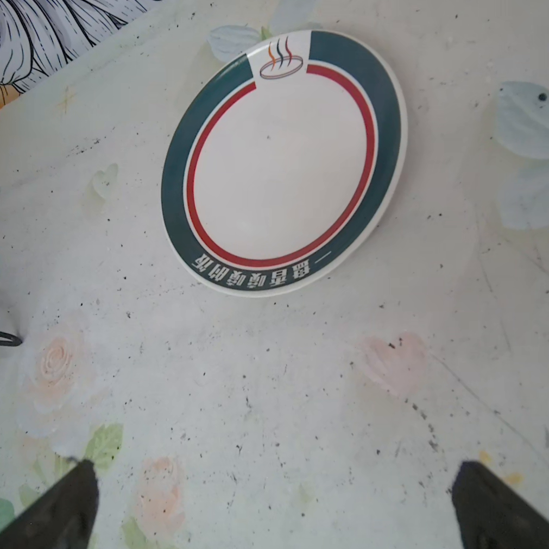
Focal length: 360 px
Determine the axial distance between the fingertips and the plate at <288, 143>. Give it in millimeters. I'd say 208 millimeters.
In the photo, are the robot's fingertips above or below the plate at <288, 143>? The robot's fingertips appear below the plate at <288, 143> in the photo.
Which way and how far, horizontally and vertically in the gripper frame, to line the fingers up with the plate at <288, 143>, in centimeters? It's 1.2 centimeters to the right and 4.9 centimeters up in the gripper's frame.
